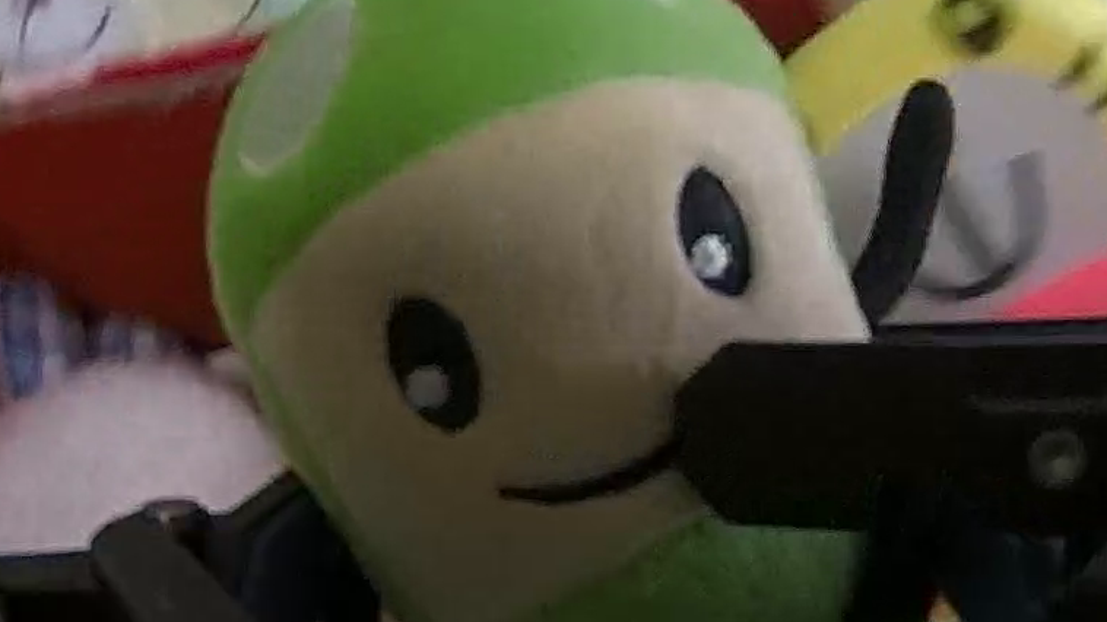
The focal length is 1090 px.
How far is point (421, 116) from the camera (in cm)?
9.5
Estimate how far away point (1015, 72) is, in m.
0.23
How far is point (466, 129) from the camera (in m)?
0.10
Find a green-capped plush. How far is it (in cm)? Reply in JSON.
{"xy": [511, 174], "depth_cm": 9.5}
